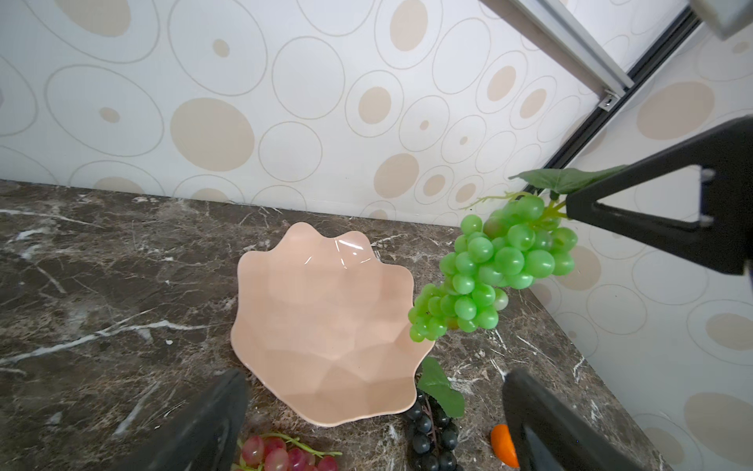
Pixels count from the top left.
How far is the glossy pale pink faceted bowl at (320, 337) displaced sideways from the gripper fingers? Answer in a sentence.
The lateral move that lines the hand up with the glossy pale pink faceted bowl at (320, 337) is 6.7 cm to the left.
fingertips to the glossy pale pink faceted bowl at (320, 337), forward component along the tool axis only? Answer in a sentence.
The glossy pale pink faceted bowl at (320, 337) lies ahead of the gripper tips, along the gripper axis, by 19.4 cm.
